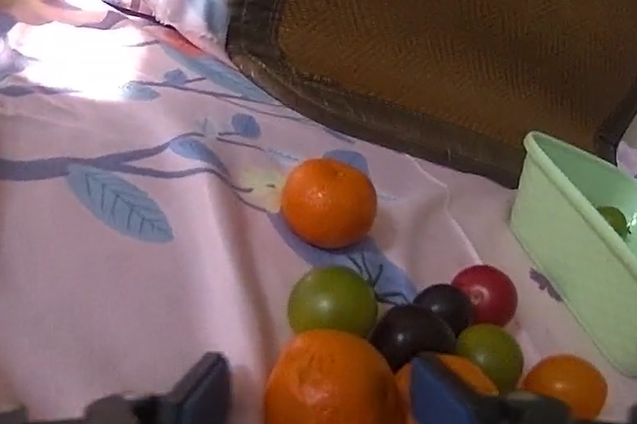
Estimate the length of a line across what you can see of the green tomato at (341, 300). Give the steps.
True span: about 2.9 cm
Opposite edges: (288, 298), (377, 302)
Span in the image = sqrt((377 - 288)^2 + (302 - 298)^2) = 89 px
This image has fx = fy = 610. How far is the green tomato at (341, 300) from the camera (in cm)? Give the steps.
Distance from the camera = focal length * true span / span in the image = 610 * 2.9 / 89 = 19.9 cm
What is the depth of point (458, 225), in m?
0.316
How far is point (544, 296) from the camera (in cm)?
31.0
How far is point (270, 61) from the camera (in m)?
0.358
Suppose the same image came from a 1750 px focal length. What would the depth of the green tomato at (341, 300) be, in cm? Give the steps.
Distance from the camera = focal length * true span / span in the image = 1750 * 2.9 / 89 = 57.0 cm
